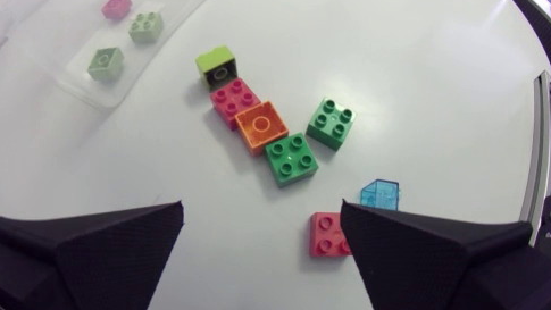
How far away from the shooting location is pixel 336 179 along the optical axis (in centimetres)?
20.7

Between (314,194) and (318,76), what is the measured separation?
0.116 m

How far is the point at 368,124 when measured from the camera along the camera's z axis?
22.6cm

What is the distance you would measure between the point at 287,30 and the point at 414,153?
0.610 ft

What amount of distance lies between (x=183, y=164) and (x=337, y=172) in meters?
0.129

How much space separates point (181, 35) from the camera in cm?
25.7

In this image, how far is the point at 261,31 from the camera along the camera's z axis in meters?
0.261

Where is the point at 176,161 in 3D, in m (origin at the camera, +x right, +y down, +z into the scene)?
(-0.083, 0.006, 0.207)

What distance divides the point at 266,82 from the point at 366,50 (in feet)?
0.401

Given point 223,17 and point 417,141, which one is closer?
point 417,141

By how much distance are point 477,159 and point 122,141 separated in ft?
1.199

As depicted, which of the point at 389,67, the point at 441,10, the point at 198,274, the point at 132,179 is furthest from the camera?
the point at 441,10

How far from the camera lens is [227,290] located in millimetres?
174

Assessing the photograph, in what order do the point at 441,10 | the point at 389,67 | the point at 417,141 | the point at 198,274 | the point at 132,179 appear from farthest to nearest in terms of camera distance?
the point at 441,10 > the point at 389,67 > the point at 417,141 > the point at 132,179 > the point at 198,274

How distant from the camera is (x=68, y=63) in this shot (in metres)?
0.243

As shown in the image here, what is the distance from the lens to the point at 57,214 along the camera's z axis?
182mm

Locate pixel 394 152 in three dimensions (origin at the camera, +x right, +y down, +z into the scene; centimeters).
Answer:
(10.9, -0.1, 21.7)

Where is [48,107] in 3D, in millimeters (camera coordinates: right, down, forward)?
(-279, -55, 222)

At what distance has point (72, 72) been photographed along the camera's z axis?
23.9cm

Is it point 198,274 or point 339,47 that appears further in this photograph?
point 339,47

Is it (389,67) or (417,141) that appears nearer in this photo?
(417,141)

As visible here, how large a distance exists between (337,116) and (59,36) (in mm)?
342

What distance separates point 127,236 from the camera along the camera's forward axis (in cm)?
6.3
